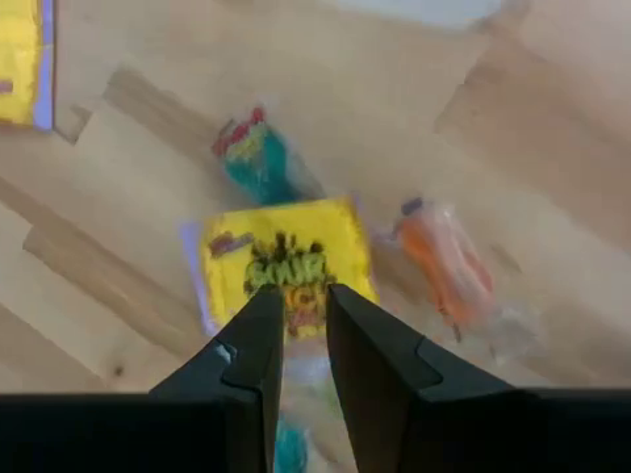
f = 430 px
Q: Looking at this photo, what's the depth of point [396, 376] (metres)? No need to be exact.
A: 0.07 m.
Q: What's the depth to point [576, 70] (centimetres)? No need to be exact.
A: 17 cm.
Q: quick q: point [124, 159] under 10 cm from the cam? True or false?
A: False.
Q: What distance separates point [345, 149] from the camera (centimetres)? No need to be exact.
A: 18 cm.
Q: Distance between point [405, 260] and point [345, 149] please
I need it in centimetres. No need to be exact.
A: 5 cm.
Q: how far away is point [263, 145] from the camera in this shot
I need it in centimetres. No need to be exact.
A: 17 cm.
